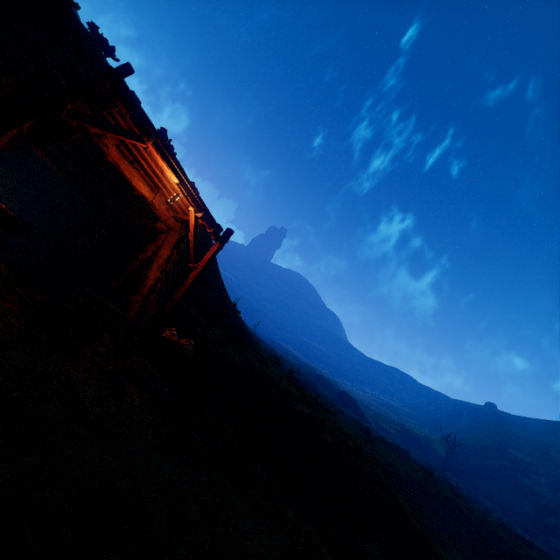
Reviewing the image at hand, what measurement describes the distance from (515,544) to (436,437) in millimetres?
52724

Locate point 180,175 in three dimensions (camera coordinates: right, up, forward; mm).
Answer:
(-2588, 2725, 7297)

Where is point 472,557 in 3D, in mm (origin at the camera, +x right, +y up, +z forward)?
(9410, -13612, 13719)

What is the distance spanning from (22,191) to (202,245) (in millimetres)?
13974

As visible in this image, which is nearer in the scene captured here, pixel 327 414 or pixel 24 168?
pixel 327 414

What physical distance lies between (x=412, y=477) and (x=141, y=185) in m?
21.1

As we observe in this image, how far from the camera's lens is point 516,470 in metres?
45.9

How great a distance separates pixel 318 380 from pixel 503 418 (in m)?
49.4

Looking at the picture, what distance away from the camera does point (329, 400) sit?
36.1 meters

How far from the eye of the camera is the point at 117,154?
8031mm

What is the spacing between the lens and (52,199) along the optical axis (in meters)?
17.0

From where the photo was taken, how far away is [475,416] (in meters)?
71.4

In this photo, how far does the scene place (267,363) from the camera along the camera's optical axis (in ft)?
45.1

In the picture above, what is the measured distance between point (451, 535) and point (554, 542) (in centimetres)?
2972

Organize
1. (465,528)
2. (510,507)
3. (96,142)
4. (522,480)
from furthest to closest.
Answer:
(522,480) > (510,507) > (465,528) > (96,142)

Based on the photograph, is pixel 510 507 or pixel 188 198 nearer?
pixel 188 198

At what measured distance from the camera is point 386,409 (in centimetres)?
7294

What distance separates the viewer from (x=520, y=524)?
1310 inches

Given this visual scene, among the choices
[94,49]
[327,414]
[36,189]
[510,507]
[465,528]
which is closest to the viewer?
[94,49]

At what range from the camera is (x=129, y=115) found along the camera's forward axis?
20.1ft

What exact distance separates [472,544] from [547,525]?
30906 mm

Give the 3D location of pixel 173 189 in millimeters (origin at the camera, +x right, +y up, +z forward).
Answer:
(-3257, 2774, 8578)

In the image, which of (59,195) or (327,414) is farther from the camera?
(59,195)
